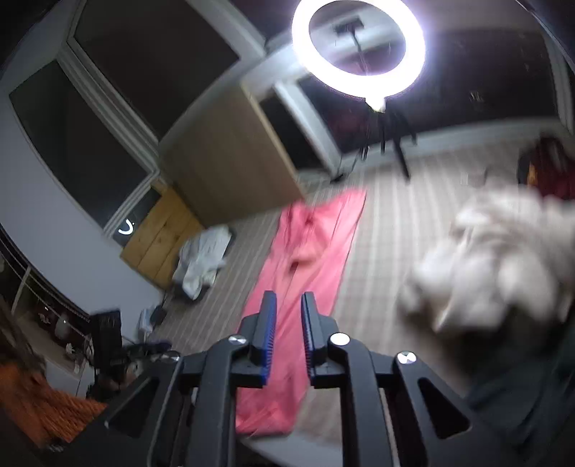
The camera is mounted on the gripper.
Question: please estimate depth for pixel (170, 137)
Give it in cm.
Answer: 70.0 cm

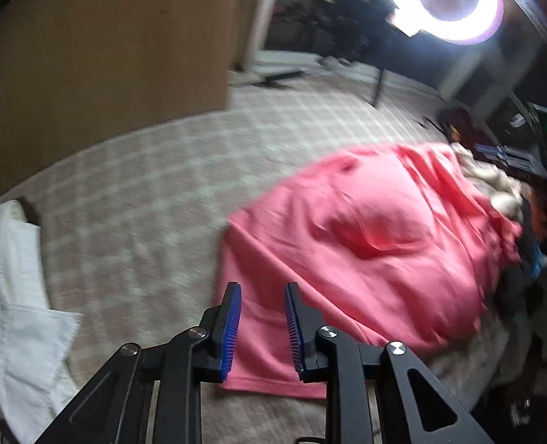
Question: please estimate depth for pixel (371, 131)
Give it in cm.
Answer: 33.2 cm

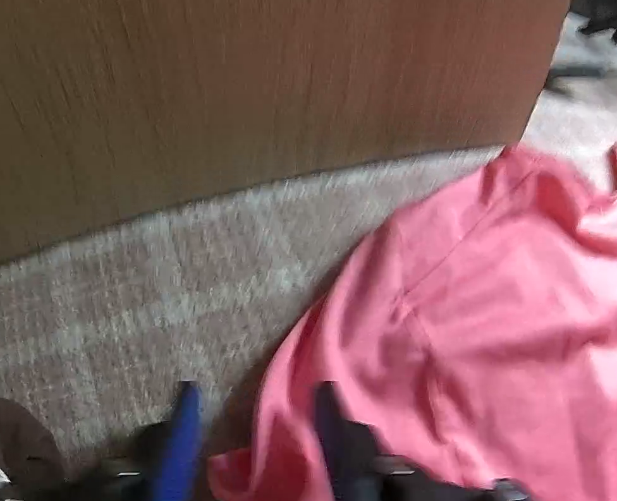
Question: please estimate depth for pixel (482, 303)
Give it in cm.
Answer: 14.6 cm

